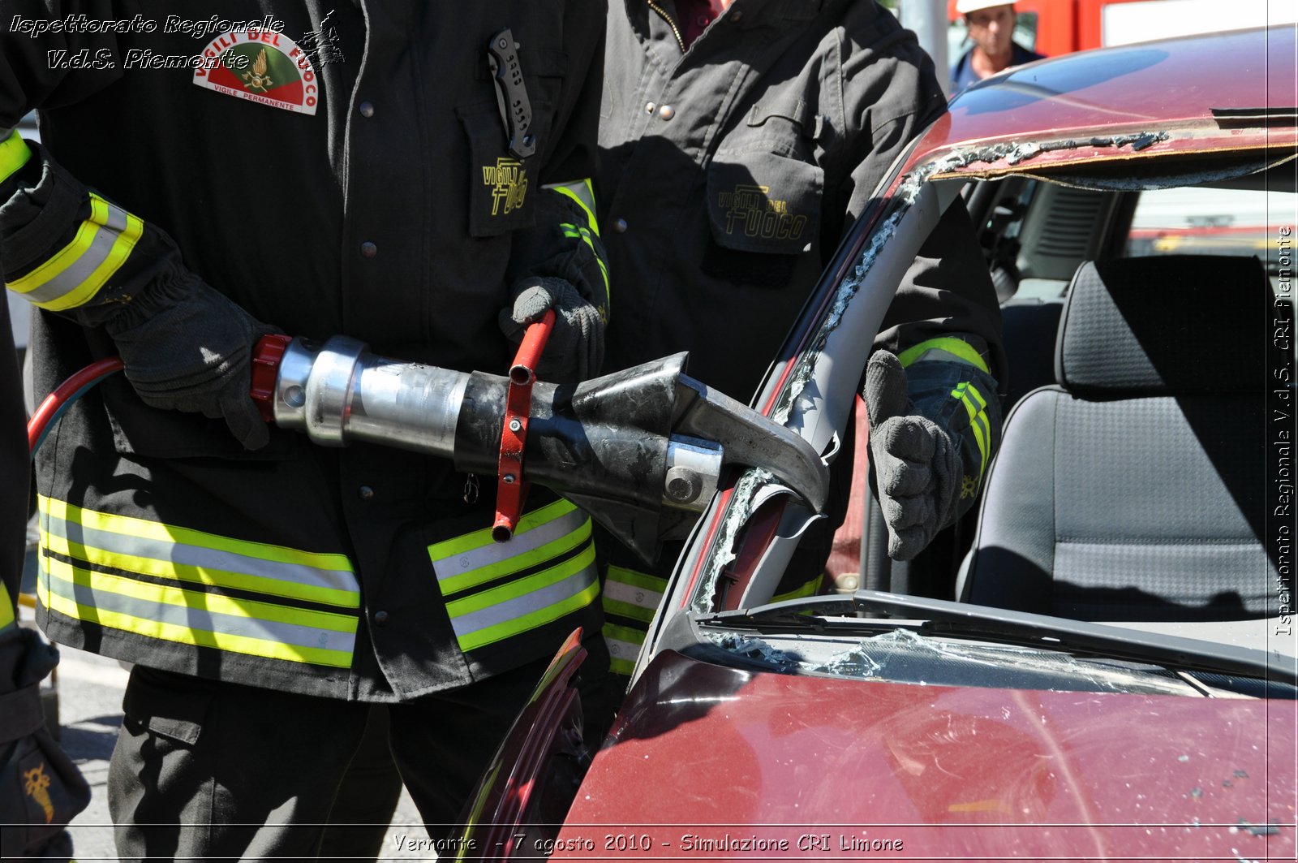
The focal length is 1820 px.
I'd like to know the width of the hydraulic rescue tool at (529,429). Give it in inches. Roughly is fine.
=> 10 in
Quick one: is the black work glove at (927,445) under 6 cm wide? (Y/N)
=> N
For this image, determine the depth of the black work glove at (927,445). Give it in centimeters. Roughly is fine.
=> 210 cm
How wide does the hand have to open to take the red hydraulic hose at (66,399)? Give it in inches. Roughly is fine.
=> 1 in
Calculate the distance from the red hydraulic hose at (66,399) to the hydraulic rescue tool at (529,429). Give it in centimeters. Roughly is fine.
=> 50 cm
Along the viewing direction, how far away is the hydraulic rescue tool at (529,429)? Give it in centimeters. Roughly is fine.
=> 199 cm
